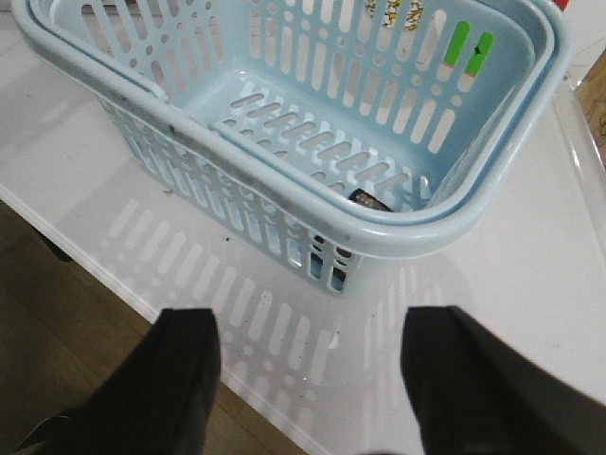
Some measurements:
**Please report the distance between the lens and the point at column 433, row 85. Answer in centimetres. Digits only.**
38.6

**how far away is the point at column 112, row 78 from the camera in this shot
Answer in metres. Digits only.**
0.259

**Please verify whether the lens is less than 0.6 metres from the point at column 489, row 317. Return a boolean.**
true

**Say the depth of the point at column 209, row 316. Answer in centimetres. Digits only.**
10.9

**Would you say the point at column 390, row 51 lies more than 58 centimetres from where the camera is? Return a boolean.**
false

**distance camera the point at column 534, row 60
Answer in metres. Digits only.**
0.295

